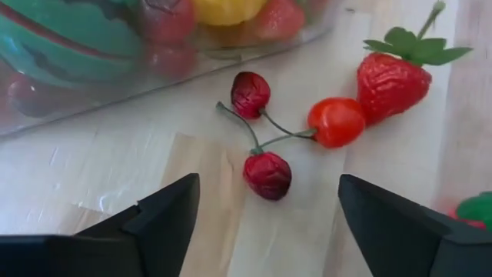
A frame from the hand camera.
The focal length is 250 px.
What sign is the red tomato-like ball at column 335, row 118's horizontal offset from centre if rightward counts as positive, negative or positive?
positive
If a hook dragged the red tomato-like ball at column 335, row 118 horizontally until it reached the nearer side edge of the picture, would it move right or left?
right
